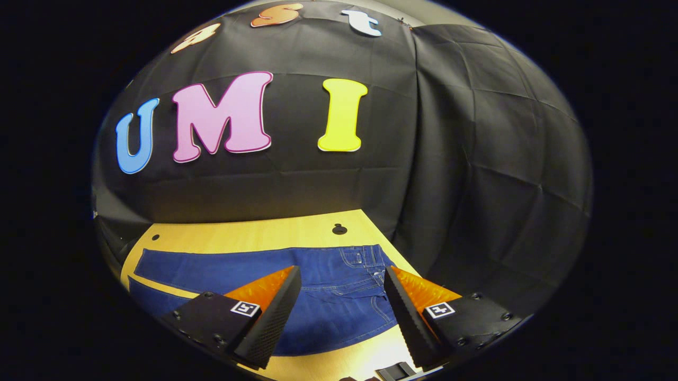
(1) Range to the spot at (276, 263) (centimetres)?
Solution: About 38.8 cm
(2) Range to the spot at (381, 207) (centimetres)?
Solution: About 79.4 cm
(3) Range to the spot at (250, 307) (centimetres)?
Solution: About 6.1 cm
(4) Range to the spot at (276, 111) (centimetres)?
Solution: About 43.5 cm
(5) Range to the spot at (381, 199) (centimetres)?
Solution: About 76.9 cm
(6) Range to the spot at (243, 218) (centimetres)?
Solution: About 55.1 cm
